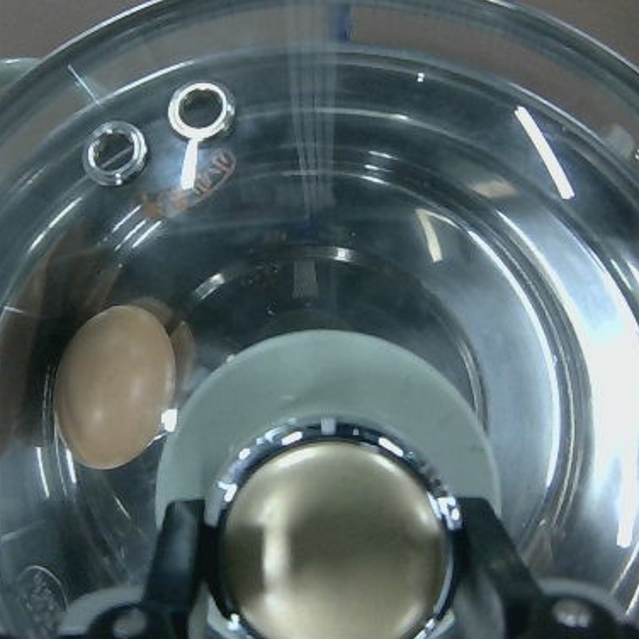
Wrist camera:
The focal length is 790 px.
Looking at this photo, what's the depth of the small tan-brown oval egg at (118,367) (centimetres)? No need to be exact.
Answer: Close to 27 centimetres.
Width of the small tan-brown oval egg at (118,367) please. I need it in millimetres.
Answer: Maybe 39 millimetres.
